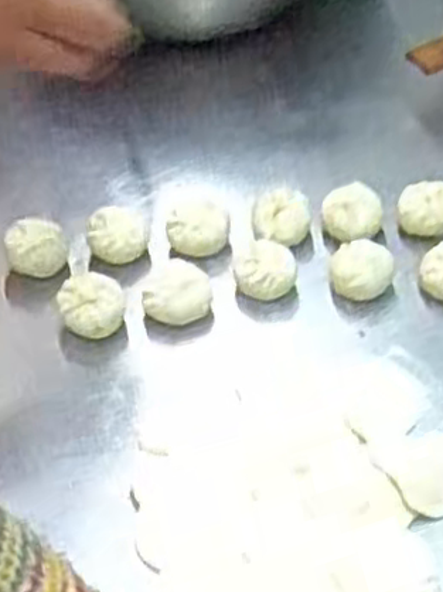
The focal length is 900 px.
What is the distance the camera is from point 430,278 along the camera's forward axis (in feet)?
1.968

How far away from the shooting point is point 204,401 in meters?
0.559

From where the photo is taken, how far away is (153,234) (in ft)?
2.099

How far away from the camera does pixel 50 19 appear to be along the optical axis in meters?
0.494

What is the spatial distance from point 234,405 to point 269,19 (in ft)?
1.205

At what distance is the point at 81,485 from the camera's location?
52.7 centimetres

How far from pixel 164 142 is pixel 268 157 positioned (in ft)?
0.280

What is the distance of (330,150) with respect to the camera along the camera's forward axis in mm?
717

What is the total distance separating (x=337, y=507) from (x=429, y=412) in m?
0.094

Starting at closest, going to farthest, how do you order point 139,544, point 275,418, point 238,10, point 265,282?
point 139,544, point 275,418, point 265,282, point 238,10

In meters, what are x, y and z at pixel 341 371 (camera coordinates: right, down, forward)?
(0.077, 0.048, 0.575)

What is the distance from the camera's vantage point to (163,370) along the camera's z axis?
0.585 m

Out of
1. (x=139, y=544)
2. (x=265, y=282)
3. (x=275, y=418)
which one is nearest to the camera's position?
(x=139, y=544)

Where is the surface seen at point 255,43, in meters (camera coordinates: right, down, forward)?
(0.031, -0.209, 0.805)

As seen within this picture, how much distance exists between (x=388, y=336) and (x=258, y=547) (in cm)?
18.1

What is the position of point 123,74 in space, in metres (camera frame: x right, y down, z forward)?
(-0.076, -0.174, 0.777)

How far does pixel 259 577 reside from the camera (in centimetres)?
47.4

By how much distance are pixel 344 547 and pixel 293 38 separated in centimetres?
48.3

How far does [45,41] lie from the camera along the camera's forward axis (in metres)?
0.505

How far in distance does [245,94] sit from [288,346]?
0.261 meters

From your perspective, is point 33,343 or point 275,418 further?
point 33,343

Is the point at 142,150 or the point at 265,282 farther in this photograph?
the point at 142,150

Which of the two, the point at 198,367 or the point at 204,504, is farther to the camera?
the point at 198,367
